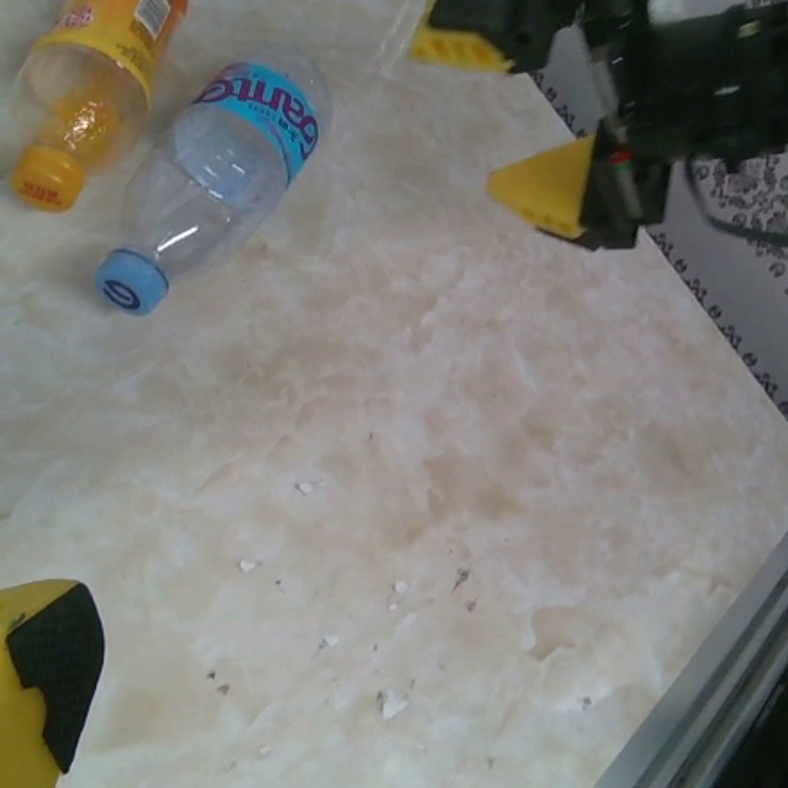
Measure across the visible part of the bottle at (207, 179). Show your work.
True span ≈ 6.7 cm
Edges: (159, 138), (258, 224)
Span in pixels = √((258 - 159)² + (224 - 138)²) = 131 px
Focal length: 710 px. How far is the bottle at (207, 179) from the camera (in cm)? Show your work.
Distance = focal length · true span / span in pixels = 710 · 6.7 / 131 = 36.3 cm
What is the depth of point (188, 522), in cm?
33.4
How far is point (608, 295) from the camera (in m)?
0.59
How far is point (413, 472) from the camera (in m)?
0.41
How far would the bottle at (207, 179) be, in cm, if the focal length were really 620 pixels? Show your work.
Distance = focal length · true span / span in pixels = 620 · 6.7 / 131 = 31.7 cm
